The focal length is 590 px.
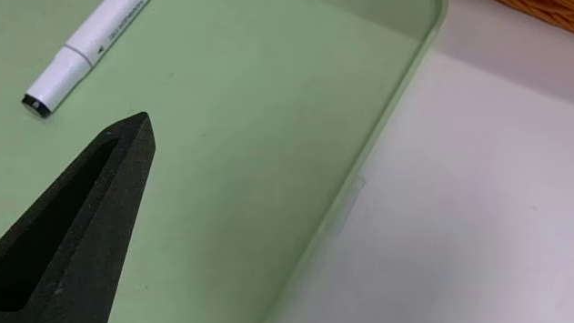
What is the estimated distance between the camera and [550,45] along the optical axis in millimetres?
304

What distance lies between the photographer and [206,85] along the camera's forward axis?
0.310 meters

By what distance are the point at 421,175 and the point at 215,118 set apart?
0.107 meters

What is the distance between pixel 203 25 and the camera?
327 mm

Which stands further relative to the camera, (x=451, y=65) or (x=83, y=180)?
(x=451, y=65)

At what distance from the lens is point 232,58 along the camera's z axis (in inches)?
12.42

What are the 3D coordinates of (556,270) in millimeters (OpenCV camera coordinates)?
(120, 48, 254)

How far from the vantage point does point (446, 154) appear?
0.929ft

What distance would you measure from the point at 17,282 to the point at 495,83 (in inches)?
10.41

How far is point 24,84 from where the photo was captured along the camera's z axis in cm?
32.1

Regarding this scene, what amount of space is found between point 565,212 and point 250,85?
166 millimetres

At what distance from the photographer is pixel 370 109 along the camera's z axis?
29.5 cm

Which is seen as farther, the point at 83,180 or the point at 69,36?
the point at 69,36

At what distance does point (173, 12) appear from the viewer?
332 mm

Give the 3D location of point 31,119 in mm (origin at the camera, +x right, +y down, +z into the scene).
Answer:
(-130, -22, 311)

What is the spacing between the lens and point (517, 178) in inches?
10.78

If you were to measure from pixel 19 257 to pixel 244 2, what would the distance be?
267mm

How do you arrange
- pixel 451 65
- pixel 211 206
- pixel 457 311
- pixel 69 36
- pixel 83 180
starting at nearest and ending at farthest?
pixel 83 180
pixel 457 311
pixel 211 206
pixel 451 65
pixel 69 36

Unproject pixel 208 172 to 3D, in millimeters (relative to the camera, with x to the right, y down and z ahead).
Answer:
(-37, 5, 289)

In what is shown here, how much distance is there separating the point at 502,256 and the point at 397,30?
0.428 ft

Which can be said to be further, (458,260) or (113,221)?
(458,260)

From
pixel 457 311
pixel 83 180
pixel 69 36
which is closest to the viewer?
pixel 83 180

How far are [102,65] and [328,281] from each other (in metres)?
0.168
